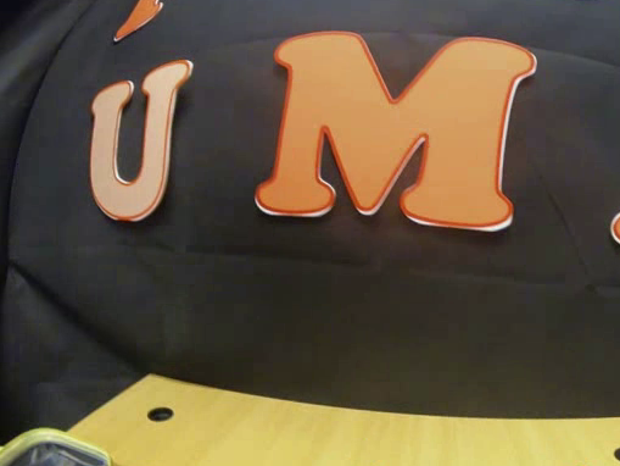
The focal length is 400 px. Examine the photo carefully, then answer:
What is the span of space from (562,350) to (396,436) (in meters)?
0.32

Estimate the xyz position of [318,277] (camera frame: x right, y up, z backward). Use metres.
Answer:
(0.013, -0.075, -0.591)

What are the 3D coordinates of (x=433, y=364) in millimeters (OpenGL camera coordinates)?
(186, -233, -558)

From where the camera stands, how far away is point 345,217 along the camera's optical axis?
56.1cm

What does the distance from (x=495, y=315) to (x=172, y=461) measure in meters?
0.59

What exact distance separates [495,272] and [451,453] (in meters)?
0.32

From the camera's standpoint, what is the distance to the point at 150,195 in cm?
65.2

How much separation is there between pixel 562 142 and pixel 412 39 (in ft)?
0.90

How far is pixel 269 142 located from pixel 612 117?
19.55 inches

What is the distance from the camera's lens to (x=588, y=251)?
44.9 centimetres

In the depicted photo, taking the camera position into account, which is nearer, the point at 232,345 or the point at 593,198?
the point at 593,198

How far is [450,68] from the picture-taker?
48.2 centimetres

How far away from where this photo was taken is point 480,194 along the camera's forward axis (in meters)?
0.49

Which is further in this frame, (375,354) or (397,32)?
(375,354)

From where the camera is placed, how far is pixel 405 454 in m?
0.49

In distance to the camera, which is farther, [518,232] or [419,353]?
[419,353]

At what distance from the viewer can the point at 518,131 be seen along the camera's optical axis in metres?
0.46

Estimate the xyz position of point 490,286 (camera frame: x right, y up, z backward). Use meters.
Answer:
(0.254, -0.083, -0.507)

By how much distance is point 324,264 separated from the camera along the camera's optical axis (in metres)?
0.58

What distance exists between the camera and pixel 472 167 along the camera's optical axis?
0.49m

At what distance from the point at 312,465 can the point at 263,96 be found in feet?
2.04
